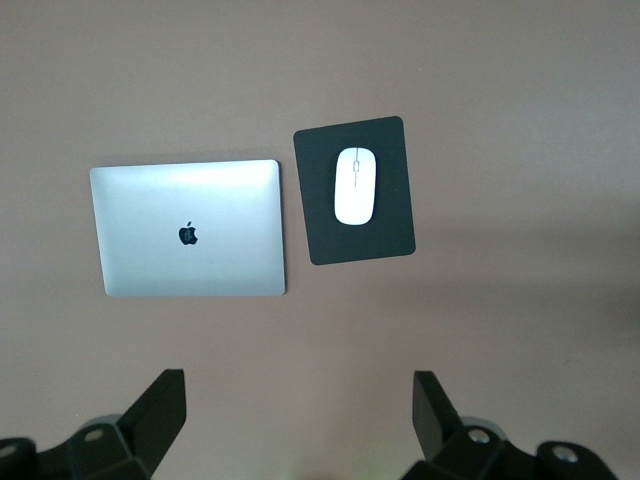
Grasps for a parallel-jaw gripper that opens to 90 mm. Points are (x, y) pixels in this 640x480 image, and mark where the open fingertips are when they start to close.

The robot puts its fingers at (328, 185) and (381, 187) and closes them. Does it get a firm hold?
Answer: Yes

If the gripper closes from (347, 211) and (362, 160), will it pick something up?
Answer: No

